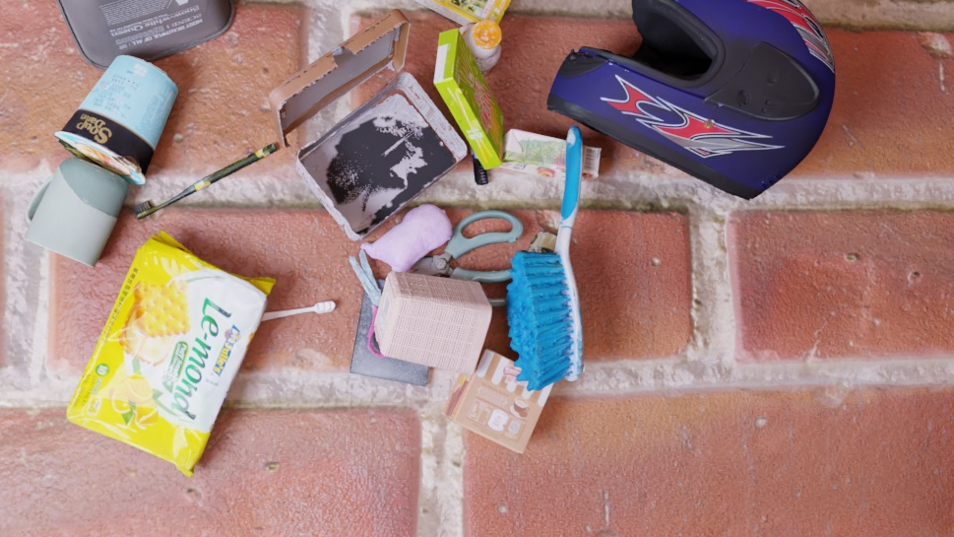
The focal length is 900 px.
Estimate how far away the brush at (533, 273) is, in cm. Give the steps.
Edge pixels: (572, 126), (571, 380)
Physical size parallel to the image plane ≈ 30.0 cm
Apparent size = √((572 - 571)² + (380 - 126)²) = 254 px
Distance = focal length × physical size / apparent size = 900 × 30.0 / 254 = 106.3 cm
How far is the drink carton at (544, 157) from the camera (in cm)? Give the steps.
Edge pixels: (504, 147), (599, 166)
Physical size parallel to the image plane ≈ 12.2 cm
Apparent size = √((599 - 504)² + (166 - 147)²) = 97 px
Distance = focal length × physical size / apparent size = 900 × 12.2 / 97 = 113.2 cm
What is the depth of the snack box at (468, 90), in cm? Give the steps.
Edge pixels: (438, 37), (501, 163)
Physical size parallel to the image plane ≈ 16.8 cm
Apparent size = √((501 - 438)² + (163 - 37)²) = 141 px
Distance = focal length × physical size / apparent size = 900 × 16.8 / 141 = 107.2 cm
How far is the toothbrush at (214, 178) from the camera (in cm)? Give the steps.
Edge pixels: (135, 214), (277, 145)
Physical size parallel to the image plane ≈ 19.0 cm
Apparent size = √((277 - 135)² + (214 - 145)²) = 158 px
Distance = focal length × physical size / apparent size = 900 × 19.0 / 158 = 108.2 cm
